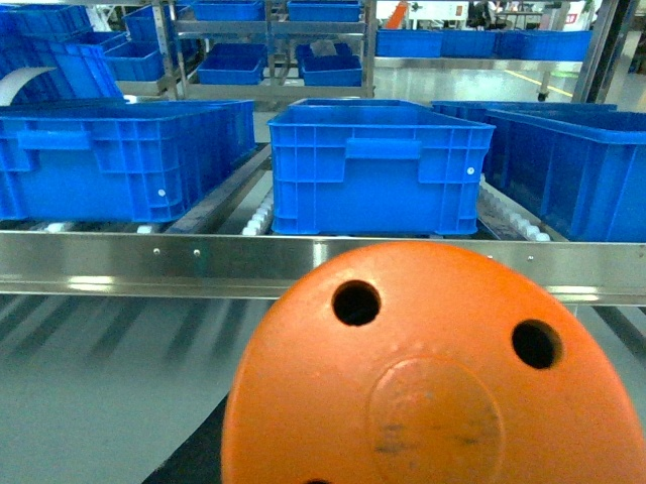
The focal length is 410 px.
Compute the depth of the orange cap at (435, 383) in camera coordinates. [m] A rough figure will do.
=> about 0.07 metres
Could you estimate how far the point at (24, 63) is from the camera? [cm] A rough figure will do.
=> about 98 centimetres
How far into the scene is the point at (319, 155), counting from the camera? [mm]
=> about 557 millimetres
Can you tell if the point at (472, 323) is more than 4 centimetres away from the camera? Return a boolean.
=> true
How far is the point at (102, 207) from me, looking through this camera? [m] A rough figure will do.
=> about 0.64 metres
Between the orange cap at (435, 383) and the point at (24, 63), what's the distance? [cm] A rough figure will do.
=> about 128 centimetres
